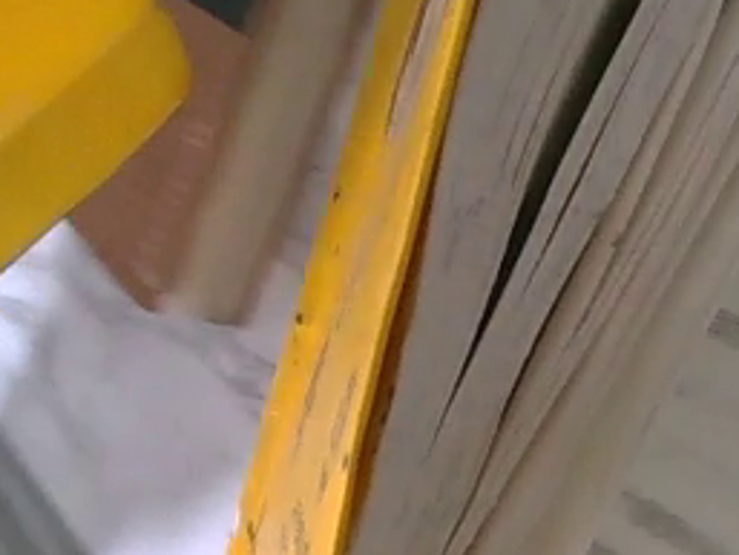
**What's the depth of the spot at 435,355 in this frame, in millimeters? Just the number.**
84

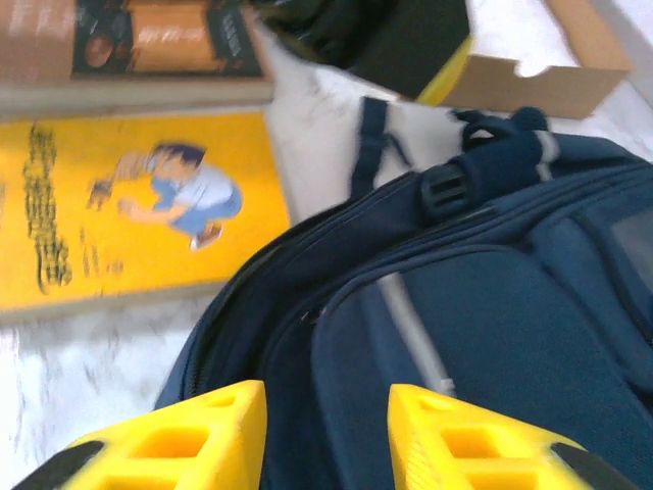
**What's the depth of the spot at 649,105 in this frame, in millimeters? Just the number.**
445

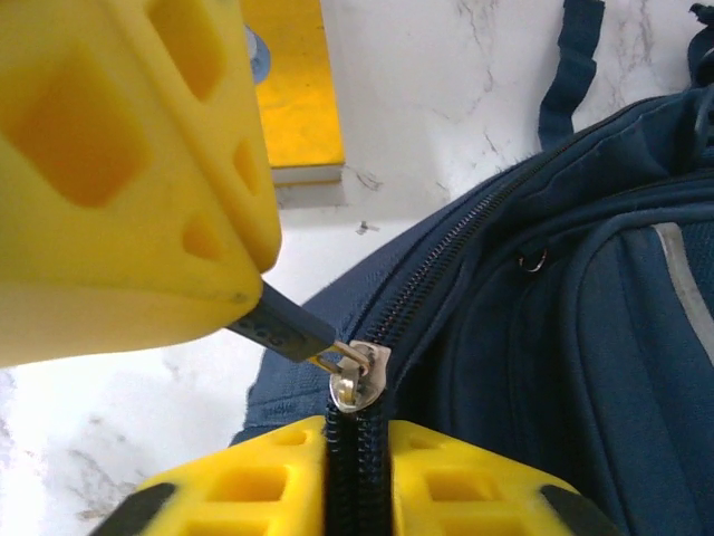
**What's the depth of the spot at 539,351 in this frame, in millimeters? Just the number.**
128

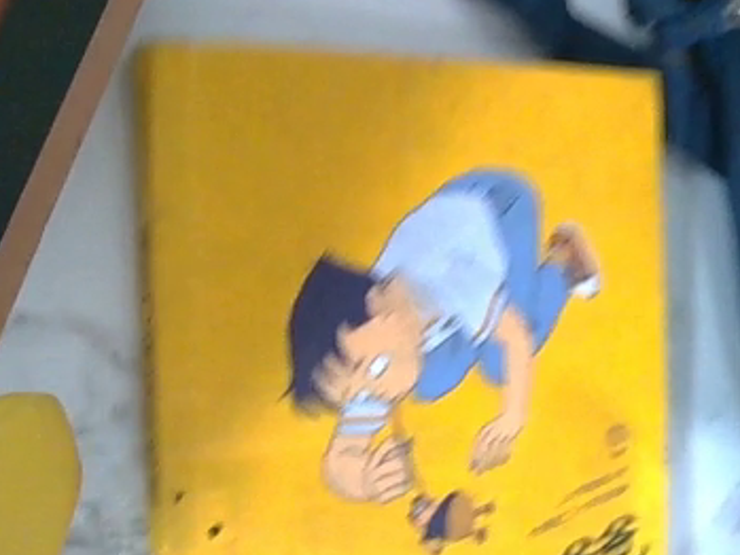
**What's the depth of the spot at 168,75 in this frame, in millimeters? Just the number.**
175

